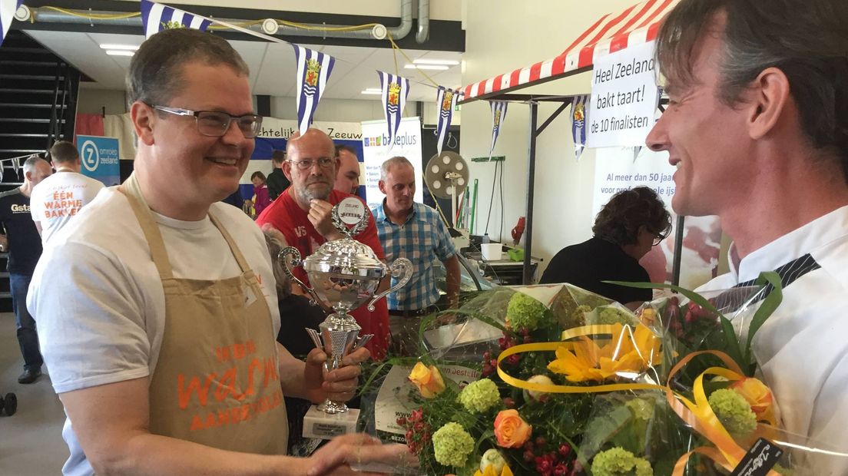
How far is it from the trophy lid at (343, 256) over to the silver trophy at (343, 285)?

4.7 centimetres

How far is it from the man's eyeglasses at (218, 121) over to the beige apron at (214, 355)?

33.1 centimetres

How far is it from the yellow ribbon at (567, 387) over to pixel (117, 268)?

57.8 centimetres

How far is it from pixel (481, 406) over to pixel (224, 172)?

53.2 centimetres

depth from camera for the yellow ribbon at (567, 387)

68.3 centimetres

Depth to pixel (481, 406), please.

71.0 centimetres

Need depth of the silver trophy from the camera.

113.1 centimetres

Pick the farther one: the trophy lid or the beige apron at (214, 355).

the trophy lid

